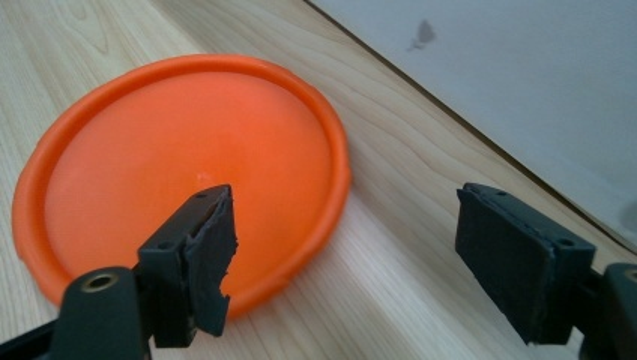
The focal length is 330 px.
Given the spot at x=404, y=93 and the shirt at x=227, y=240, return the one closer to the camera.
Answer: shirt not found
Where in the image do you see a disc, and how far from the camera (in cm)?
Answer: x=187, y=173, 17 cm
